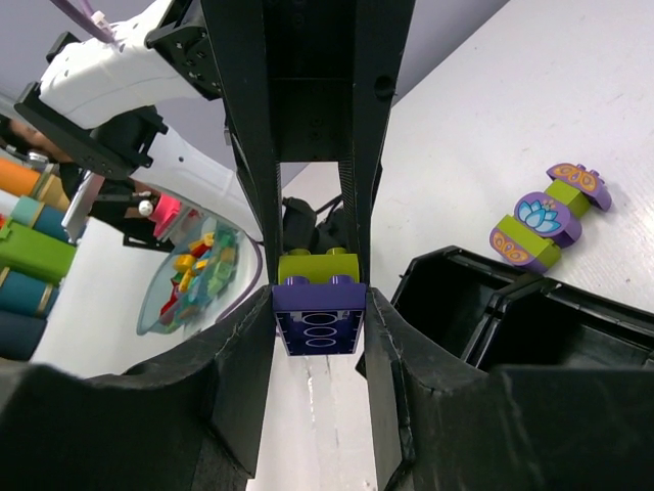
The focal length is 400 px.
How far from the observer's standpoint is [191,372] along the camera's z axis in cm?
6.9

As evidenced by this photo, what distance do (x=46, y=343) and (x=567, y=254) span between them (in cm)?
247.7

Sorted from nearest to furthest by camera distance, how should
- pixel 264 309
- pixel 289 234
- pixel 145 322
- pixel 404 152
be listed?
1. pixel 264 309
2. pixel 289 234
3. pixel 404 152
4. pixel 145 322

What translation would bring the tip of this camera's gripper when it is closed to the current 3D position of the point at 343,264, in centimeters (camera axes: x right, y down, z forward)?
(0.9, -1.0, 0.9)

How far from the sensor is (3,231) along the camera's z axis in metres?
2.094

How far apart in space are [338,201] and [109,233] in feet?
6.284

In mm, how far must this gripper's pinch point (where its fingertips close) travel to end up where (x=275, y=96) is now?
76

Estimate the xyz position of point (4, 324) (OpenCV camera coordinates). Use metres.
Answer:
(-1.632, 0.402, 1.961)

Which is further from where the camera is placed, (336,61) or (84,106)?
(84,106)

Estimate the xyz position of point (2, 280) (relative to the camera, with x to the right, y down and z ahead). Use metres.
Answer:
(-1.678, 0.189, 2.003)

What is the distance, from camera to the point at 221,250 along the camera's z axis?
0.951 metres

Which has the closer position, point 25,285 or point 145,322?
point 145,322

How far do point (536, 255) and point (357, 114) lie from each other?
0.317m

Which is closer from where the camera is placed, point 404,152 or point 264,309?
point 264,309

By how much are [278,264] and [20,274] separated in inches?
99.42

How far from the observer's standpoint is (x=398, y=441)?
66mm

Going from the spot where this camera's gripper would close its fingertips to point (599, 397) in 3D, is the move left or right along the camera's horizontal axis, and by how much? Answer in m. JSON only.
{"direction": "right", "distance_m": 0.027}

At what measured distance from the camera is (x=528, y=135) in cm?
49.9

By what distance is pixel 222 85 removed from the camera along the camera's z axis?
141 mm

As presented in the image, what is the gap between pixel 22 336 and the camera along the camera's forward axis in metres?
2.000

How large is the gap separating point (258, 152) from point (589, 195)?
1.168 ft

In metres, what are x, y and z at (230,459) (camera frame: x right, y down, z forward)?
(-0.022, 0.045, 0.082)

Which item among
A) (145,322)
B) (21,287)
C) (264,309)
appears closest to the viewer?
(264,309)

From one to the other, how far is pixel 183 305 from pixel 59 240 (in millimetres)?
1834

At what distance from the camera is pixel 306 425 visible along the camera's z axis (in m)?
0.588

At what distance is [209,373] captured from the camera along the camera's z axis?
72 mm

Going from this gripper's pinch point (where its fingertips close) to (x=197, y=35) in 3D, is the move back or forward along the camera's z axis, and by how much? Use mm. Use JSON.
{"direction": "forward", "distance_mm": 102}
